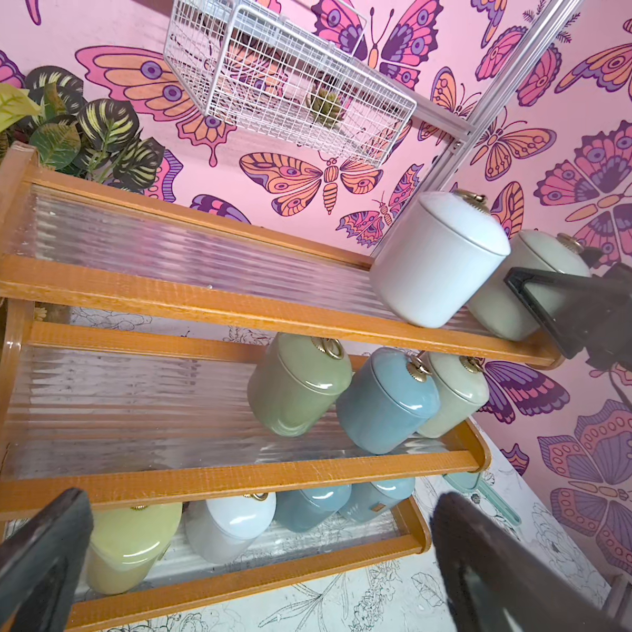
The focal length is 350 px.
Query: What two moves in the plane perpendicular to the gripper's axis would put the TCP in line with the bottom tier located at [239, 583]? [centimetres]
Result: 2.5 cm left; 30.3 cm down
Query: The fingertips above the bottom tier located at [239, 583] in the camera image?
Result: Yes
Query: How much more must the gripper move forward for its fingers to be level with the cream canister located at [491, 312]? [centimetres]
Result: Roughly 23.6 cm
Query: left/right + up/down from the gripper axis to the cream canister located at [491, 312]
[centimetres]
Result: 21.6 cm right; 6.5 cm down
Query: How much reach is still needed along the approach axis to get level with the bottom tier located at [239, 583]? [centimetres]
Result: Roughly 13.9 cm
